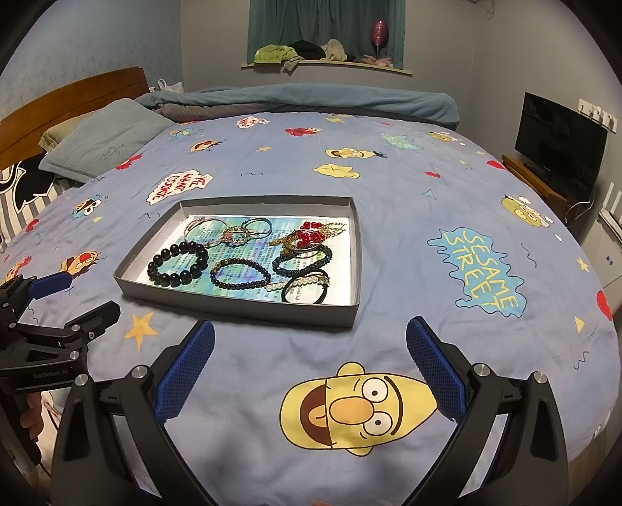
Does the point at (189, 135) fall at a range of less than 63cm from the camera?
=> No.
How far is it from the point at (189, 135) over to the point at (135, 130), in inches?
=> Roughly 13.6in.
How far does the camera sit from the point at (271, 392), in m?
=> Somewhere near 0.179m.
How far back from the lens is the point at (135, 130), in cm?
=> Looks like 79.8cm.
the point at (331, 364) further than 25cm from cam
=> No.
